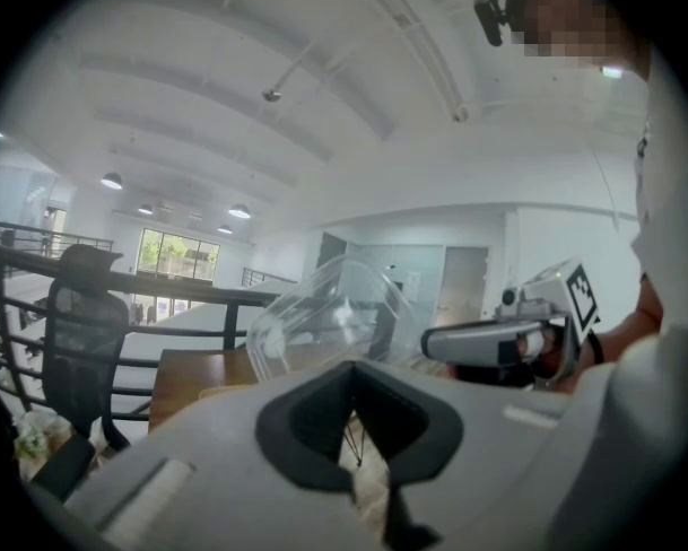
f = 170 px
How far is pixel (285, 233) from me, looking through this camera, in feet? Tell me briefly.
=> It's about 15.9 feet away.
I'd like the distance from the camera to pixel (311, 190). (Unit: feet) Tell me briefly.
=> 13.0 feet or so.
What's the length of the vector from pixel (215, 157) to pixel (297, 247), in feet? Tell me briefly.
=> I get 10.9 feet.
